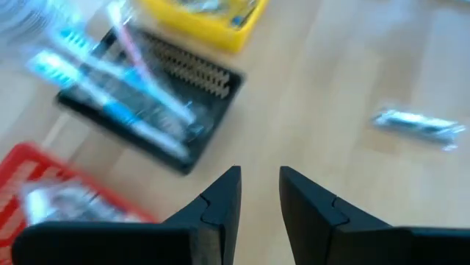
### How much more must the gripper move forward for its fingers to be level with the toothbrush near (48,65)? (Unit: cm) Leave out the unit.
12

### Along the approach axis only, how far from the fingertips to the yellow basket near (211,29)? (Unit: cm) Leave out the unit.
19

### How far forward, along the gripper's axis, is the red basket near (28,165) from the tips of the jaws? (Unit: cm) Leave out the unit.
11

### How far laterally do the gripper fingers have to travel to be aligned with the red basket near (28,165)? (Unit: cm)
21 to the left

